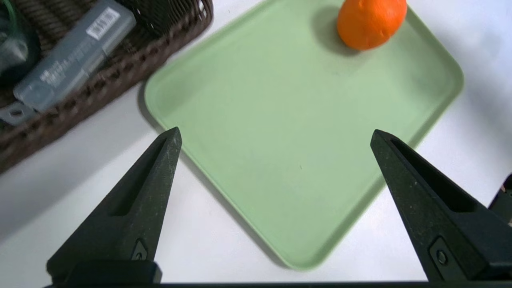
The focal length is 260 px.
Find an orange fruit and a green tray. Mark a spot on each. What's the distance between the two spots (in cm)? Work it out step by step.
Orange fruit: pixel (370, 18), depth ≈ 28.8 cm
Green tray: pixel (278, 100), depth ≈ 31.0 cm
Gap across the image ≈ 13.6 cm
Depth gap = 31.0 − 28.8 = 2.2 cm
Distance = √(gap across the image² + depth gap²) = √(13.6² + 2.2²) = 13.8 cm
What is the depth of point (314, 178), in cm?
30.1
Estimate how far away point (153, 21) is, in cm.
25.8
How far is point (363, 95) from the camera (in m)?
0.342
